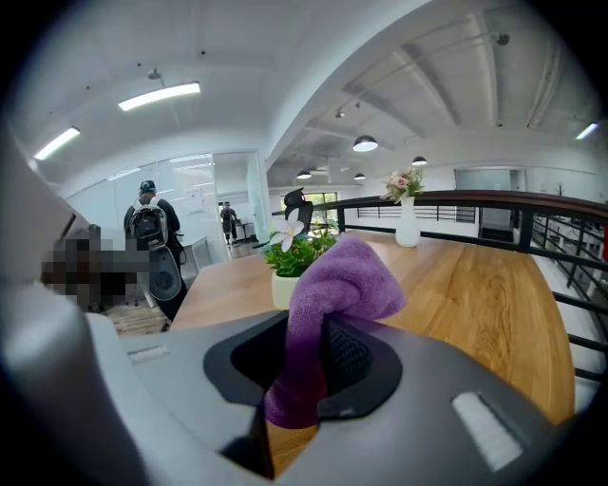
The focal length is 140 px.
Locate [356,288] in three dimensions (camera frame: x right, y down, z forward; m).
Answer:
(0.035, 0.033, 0.094)

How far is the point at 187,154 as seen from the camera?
203.6 cm

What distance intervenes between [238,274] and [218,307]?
0.193 metres

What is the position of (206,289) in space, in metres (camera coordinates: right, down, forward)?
(-0.325, 0.160, 0.401)

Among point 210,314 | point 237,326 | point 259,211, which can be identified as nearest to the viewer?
point 237,326

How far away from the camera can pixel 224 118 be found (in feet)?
7.055

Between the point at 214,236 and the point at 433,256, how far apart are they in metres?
3.112

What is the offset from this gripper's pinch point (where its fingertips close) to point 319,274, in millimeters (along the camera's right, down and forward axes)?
(16, -30, -9)

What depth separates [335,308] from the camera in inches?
3.56

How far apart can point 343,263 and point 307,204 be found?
121.8cm

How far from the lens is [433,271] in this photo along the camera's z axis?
31.2cm

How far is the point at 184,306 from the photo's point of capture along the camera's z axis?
0.312 m

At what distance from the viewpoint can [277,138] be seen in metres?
2.094

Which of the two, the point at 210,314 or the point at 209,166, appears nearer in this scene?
the point at 210,314

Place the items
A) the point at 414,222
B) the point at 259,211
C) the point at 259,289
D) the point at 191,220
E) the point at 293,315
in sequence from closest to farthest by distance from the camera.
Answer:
1. the point at 293,315
2. the point at 259,289
3. the point at 414,222
4. the point at 191,220
5. the point at 259,211

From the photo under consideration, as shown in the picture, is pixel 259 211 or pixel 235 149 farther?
pixel 259 211

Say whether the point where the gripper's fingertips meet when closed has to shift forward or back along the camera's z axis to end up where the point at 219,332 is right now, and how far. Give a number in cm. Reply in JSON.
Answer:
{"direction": "back", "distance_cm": 4.8}

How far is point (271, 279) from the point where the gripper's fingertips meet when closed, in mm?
345

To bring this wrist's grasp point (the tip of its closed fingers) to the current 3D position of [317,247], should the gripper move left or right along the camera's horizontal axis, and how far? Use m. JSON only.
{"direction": "right", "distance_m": 0.030}

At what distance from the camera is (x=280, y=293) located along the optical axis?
0.274m

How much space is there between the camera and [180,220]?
219.2 centimetres

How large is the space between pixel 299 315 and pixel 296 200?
1.369 meters

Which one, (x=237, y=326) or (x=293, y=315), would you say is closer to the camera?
(x=237, y=326)

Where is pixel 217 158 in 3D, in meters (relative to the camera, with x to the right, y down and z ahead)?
(-1.930, -1.789, 2.569)

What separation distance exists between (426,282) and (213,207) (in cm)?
313.6

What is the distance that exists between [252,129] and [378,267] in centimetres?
359.5

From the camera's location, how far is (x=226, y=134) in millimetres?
2283
